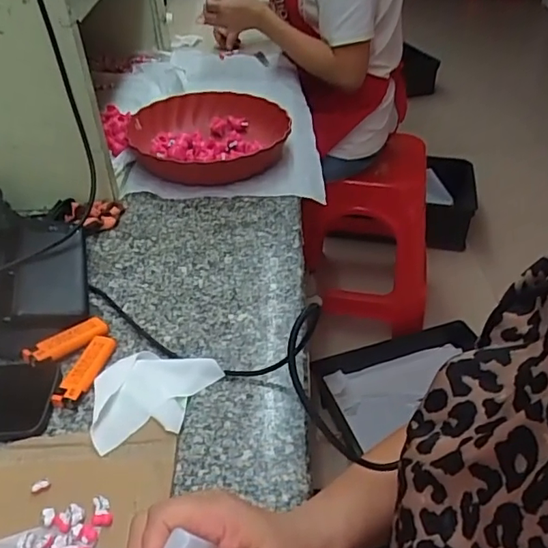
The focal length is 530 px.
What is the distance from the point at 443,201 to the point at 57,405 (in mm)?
1687

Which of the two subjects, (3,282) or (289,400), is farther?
(3,282)

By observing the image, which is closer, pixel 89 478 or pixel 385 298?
pixel 89 478

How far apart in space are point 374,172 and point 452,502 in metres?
1.107

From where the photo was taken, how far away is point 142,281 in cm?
61.8

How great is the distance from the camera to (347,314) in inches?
58.40

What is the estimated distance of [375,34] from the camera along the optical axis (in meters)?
1.050

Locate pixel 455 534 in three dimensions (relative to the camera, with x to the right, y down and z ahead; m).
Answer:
(0.090, 0.128, 0.261)

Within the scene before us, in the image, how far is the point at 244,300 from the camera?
0.591 metres

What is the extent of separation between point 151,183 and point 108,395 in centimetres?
38.3

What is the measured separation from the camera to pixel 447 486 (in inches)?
10.60

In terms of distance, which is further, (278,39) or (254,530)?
(278,39)

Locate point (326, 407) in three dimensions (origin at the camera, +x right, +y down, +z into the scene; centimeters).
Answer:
(13.2, 33.3, 133.0)

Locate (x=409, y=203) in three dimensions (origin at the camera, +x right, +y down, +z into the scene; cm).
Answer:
(35.4, -18.5, 139.1)

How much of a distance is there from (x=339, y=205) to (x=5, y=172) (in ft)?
2.563

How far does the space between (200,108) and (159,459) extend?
2.090 feet

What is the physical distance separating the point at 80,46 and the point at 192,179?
0.724 ft

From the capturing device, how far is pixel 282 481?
1.389ft

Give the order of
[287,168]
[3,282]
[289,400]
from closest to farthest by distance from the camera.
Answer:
[289,400] < [3,282] < [287,168]

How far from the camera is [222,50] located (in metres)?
1.260

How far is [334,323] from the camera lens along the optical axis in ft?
4.837

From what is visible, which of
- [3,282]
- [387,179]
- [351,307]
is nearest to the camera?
[3,282]

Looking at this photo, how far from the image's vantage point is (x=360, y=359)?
1.430 metres
